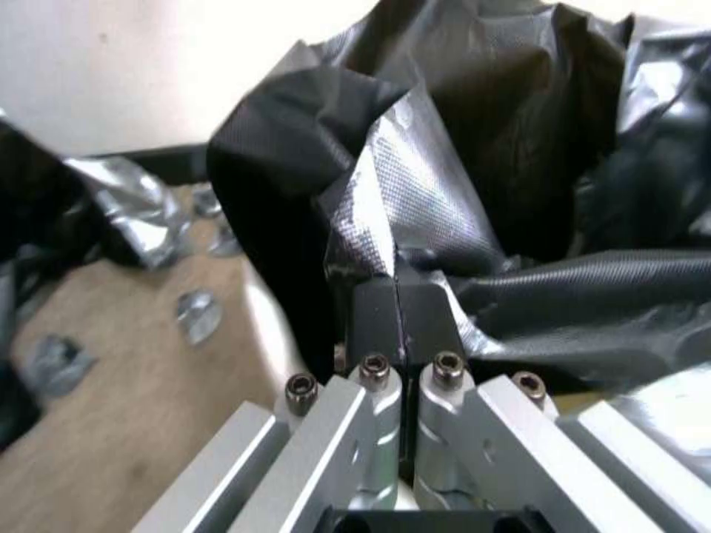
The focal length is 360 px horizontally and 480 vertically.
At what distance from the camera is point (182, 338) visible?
42.6cm

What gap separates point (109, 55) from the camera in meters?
0.413

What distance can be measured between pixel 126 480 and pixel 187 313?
0.148m

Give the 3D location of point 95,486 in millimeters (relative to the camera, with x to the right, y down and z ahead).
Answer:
(-249, 158, 342)

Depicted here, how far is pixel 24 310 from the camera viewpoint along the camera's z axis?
0.404 metres

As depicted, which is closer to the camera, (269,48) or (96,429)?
(96,429)

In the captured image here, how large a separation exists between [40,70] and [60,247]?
0.149m

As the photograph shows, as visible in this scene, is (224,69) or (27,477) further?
(224,69)

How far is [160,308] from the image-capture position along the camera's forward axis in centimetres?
44.1

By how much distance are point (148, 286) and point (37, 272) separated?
0.115 m

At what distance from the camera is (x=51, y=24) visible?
1.248ft

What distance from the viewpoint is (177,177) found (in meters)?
0.528

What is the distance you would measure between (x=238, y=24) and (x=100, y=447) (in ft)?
1.245

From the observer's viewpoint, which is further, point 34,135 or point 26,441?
point 34,135

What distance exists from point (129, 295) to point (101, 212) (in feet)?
0.300

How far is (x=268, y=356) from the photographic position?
1.411 feet

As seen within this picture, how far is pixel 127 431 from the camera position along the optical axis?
369mm

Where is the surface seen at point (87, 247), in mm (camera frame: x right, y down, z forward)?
(-328, -17, 437)

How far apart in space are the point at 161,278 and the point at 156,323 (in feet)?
0.164

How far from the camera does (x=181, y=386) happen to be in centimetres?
39.9

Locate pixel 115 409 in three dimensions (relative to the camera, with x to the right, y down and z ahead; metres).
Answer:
(-0.254, 0.113, 0.378)
